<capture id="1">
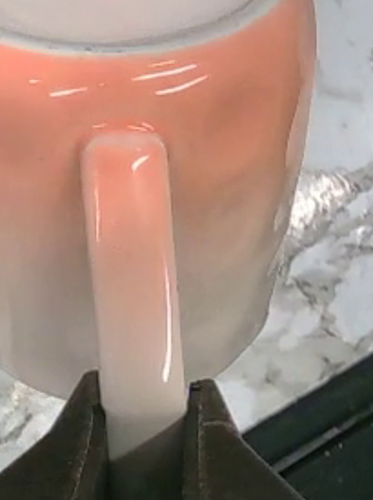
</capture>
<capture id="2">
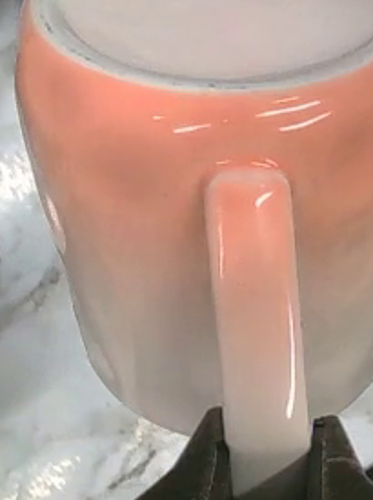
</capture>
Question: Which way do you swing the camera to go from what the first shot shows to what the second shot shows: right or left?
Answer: left

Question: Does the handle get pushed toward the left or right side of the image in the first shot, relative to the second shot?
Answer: left

